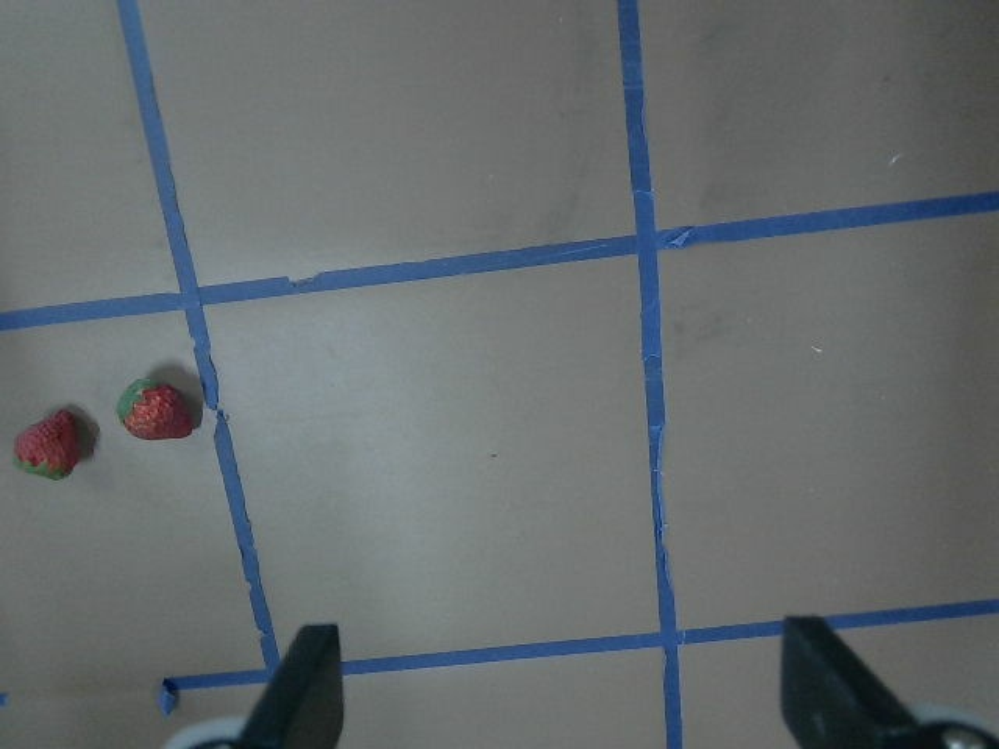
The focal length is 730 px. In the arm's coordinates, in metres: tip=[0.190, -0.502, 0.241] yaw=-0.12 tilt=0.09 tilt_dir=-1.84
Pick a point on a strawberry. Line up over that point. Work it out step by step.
Strawberry: pixel (47, 451)
Spot straight below the gripper: (534, 397)
Error right in the picture ≈ -0.257 m
Error up in the picture ≈ -0.019 m
Picture right, in the arm's axes = (cos(yaw), sin(yaw)) = (cos(-0.12), sin(-0.12)) = (0.993, -0.120)
Picture up, in the arm's axes = (-sin(yaw), cos(yaw)) = (0.120, 0.993)
Move = error right × picture right + error up × picture up = -0.257 × (0.993, -0.120) + (-0.019) × (0.120, 0.993) = (-0.257, 0.012) m
Target = tip + move = (0.190, -0.502) + (-0.257, 0.012) = (-0.067, -0.490) m
Distance to move = √((-0.257)² + 0.012²) = 0.257 m
Lined up before the move (within 0.02 m)? 0.257 ≥ 0.02, so no
